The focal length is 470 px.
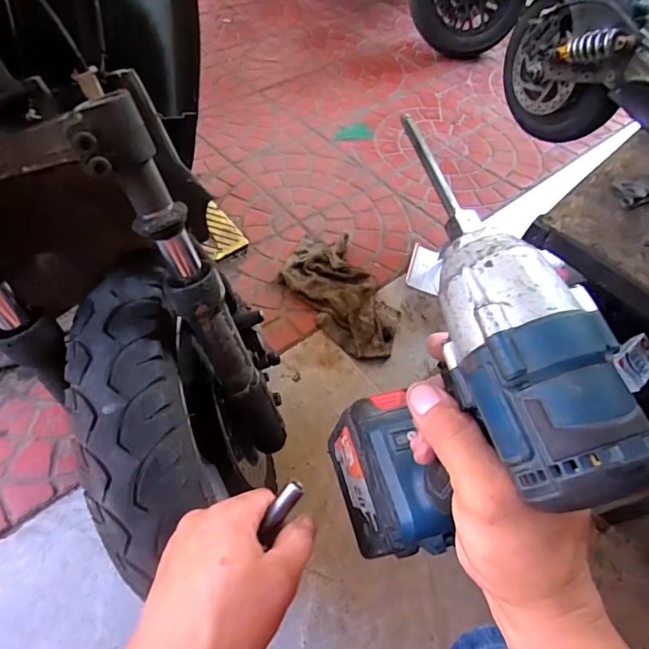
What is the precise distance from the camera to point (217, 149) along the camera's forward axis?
3.837 feet

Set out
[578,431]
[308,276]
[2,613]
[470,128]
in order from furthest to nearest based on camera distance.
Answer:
[470,128] → [308,276] → [2,613] → [578,431]

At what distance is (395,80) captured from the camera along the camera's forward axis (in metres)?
1.396

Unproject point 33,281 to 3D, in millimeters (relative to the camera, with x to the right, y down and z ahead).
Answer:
(-319, -47, 510)

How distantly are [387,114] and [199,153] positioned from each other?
1.674ft

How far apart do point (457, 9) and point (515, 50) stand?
793mm

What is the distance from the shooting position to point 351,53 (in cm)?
148.4

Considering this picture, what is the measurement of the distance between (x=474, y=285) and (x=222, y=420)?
31.3cm

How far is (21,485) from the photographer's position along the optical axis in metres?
0.653

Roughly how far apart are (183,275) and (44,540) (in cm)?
48.0

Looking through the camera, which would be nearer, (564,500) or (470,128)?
(564,500)

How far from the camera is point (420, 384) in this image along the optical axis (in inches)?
9.98

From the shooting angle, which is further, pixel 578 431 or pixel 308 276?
pixel 308 276

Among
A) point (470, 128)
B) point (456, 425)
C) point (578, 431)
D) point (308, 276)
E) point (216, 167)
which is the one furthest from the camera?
point (470, 128)

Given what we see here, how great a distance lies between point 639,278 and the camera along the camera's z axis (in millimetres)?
497

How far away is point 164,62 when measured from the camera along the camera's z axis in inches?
17.15

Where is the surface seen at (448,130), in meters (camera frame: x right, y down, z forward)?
(0.339, -0.531, 1.273)

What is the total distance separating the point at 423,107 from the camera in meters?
1.343

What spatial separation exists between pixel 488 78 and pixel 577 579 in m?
1.555

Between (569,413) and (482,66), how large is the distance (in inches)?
63.15

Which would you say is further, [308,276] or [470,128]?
[470,128]

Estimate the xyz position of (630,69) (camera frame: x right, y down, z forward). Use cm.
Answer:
(42.4, -35.4, 64.5)

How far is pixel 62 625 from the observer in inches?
22.67
